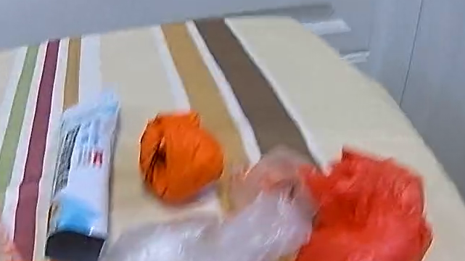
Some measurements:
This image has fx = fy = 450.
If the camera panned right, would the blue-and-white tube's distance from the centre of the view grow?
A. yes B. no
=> A.
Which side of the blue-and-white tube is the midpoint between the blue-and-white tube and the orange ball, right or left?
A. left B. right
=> B.
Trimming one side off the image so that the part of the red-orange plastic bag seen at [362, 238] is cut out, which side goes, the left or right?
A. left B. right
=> B.
